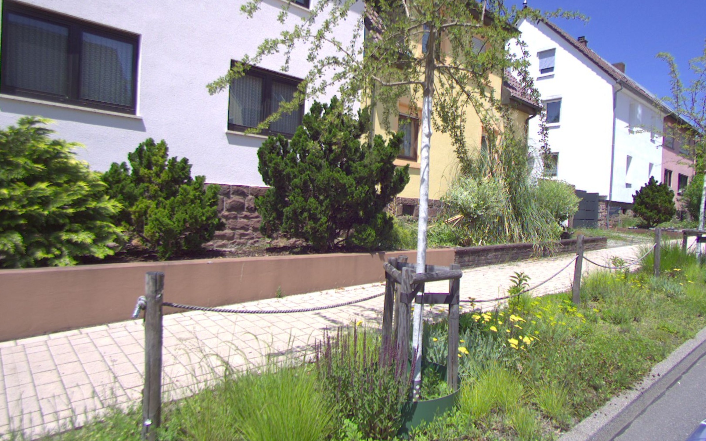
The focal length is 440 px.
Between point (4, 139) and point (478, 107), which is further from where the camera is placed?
point (4, 139)

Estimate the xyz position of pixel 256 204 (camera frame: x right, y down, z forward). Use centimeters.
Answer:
(-151, -25, 690)

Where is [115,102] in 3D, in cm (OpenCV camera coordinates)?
(-397, -192, 738)

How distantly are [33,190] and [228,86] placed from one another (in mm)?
2871

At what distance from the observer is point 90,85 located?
7.17 meters

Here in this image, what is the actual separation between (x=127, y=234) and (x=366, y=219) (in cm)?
346

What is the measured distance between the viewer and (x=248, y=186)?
8.63 m

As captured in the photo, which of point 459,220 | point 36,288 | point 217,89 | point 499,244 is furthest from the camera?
point 459,220

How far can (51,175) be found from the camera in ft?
16.0

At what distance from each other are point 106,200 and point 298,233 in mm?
2500

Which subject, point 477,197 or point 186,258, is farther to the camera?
point 477,197

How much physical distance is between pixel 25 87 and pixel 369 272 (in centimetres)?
569

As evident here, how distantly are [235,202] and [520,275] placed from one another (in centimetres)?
552

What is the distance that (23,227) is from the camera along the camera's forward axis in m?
4.66

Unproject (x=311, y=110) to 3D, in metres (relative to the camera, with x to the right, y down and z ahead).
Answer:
(-0.67, -1.74, 7.15)

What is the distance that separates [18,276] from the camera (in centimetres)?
407

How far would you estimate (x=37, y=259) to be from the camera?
466cm

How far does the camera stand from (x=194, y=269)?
16.7 feet

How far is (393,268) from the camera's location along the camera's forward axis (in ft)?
23.7

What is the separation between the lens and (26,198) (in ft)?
14.9

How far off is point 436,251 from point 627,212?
1722 centimetres

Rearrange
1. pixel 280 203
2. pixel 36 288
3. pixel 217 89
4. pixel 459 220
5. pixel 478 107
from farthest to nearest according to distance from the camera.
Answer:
pixel 459 220, pixel 280 203, pixel 36 288, pixel 478 107, pixel 217 89

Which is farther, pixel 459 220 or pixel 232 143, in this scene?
pixel 459 220
